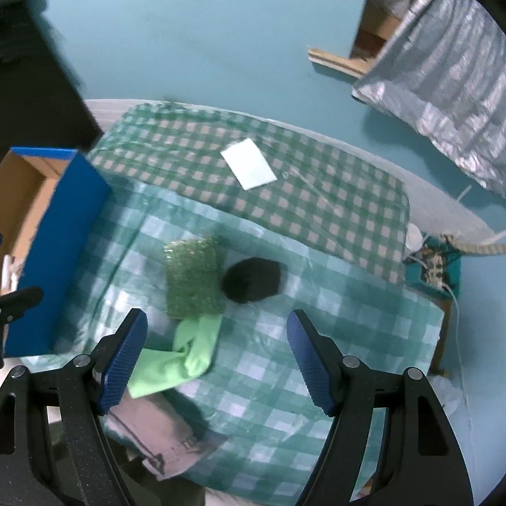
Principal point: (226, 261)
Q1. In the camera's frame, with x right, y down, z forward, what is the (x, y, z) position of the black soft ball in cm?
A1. (3.8, 3.2, 26.4)

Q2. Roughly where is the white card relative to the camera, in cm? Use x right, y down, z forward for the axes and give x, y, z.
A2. (10.2, -28.3, 73.4)

